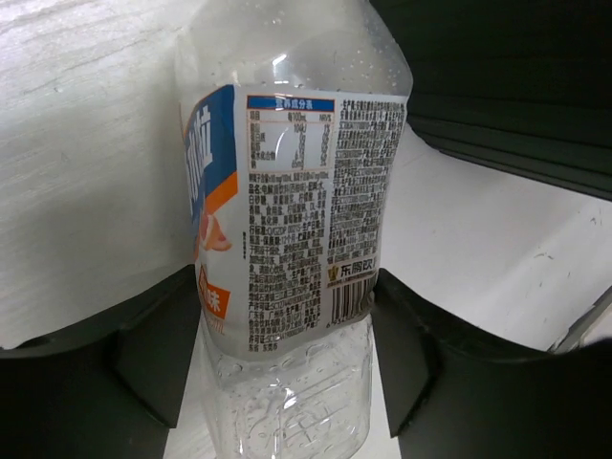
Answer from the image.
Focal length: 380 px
range delta the spot at pixel (490, 145) minus the spot at pixel (114, 70):
0.04 metres
shallower of the spot at pixel (160, 360) and the spot at pixel (189, 407):
the spot at pixel (160, 360)
the spot at pixel (452, 43) depth from viewpoint:
0.13 metres
the spot at pixel (114, 70) → the spot at pixel (276, 395) length:
0.12 metres
camera-to-spot at pixel (276, 395) distance:
0.12 metres
distance from the spot at pixel (490, 106) to the spot at pixel (160, 360):
0.14 metres
